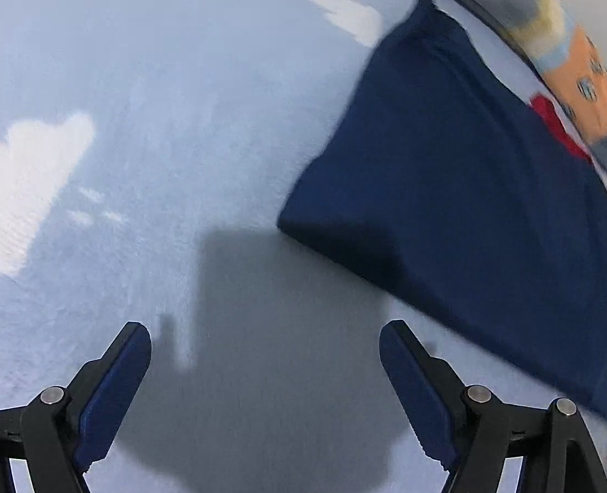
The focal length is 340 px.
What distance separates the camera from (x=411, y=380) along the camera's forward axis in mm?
82

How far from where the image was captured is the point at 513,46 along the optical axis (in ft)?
0.979

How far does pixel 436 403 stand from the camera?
0.068 metres

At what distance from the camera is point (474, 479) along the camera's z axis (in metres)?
0.045

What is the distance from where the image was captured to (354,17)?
194mm

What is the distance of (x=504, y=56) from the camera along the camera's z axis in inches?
11.38

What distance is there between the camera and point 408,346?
9.0 cm

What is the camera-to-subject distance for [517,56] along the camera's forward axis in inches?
12.03
